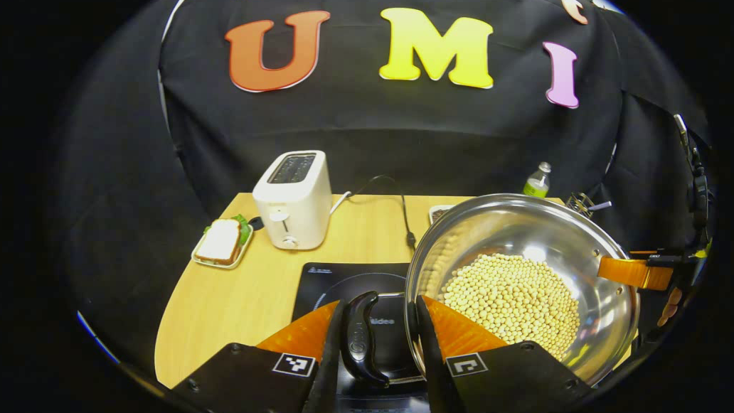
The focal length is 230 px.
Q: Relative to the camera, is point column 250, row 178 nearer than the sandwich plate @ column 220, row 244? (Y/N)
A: N
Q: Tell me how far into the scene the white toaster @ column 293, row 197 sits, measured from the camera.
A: about 14.9 inches
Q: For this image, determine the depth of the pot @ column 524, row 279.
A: about 7.3 inches
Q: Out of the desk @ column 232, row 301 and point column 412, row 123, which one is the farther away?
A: point column 412, row 123
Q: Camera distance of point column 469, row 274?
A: about 7.6 inches
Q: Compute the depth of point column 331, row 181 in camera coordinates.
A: about 27.6 inches
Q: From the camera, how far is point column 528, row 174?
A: about 26.1 inches
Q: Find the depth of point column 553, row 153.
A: about 22.9 inches
